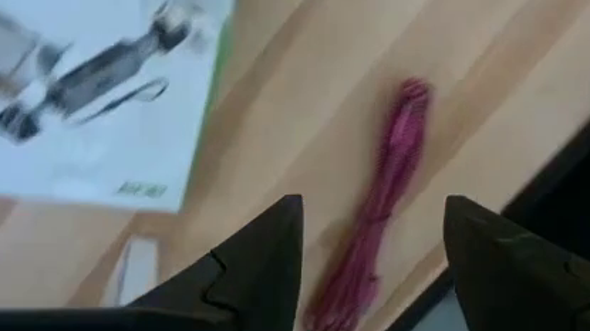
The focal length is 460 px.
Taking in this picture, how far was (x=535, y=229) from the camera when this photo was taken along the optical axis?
0.294 meters

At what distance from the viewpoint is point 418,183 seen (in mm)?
263

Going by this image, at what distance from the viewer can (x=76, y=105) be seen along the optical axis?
17.3 centimetres

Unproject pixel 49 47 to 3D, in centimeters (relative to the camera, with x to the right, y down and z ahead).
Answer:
(-8.3, -4.0, 16.1)

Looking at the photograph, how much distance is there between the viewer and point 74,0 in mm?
156

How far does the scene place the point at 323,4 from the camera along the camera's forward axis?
195mm

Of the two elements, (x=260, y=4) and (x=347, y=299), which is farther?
(x=347, y=299)

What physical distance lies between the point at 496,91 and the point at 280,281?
8.25 inches

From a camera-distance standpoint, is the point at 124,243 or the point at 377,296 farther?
the point at 377,296

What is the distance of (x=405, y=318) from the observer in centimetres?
31.8

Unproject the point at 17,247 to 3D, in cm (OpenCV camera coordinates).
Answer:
(-12.1, 3.6, 21.5)

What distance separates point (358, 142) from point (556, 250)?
166 mm

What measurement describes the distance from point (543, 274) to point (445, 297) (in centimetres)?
26.9

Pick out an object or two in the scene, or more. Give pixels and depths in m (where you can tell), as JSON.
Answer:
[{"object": "white card packet", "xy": [88, 57], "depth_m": 0.166}, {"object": "maroon ties", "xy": [366, 237]}]

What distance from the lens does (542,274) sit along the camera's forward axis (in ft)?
0.215

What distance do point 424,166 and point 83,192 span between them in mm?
171

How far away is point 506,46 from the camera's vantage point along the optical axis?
0.231 metres

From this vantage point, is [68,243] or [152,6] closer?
[152,6]
